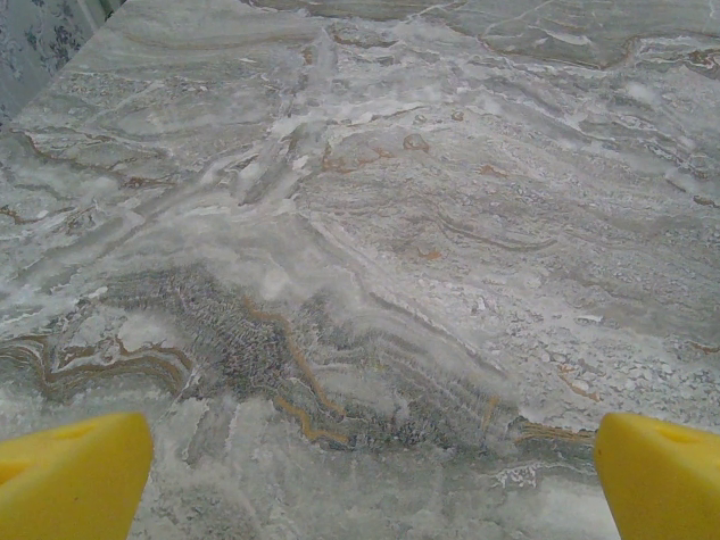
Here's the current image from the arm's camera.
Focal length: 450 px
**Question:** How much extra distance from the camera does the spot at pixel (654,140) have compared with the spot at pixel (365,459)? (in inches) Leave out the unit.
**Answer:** 3.5

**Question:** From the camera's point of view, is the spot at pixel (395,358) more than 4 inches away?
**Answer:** Yes.

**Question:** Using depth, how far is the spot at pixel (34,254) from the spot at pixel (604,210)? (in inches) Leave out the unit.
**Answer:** 10.1

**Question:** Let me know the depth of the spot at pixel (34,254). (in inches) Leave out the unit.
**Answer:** 7.8

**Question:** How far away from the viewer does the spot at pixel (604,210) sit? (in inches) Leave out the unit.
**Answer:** 7.9

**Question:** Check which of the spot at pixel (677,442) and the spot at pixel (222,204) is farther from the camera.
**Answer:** spot at pixel (222,204)

